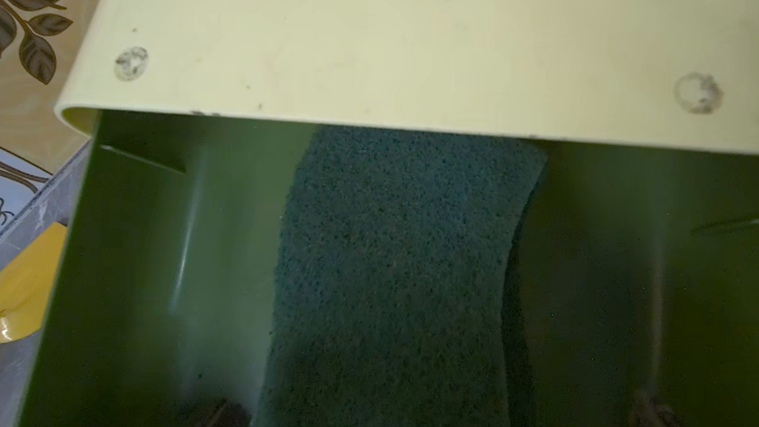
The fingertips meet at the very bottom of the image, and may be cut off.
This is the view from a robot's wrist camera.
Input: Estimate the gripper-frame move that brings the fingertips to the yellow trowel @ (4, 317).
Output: 311 mm to the left; 127 mm down; 165 mm forward
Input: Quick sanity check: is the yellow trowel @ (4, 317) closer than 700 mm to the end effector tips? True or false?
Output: true
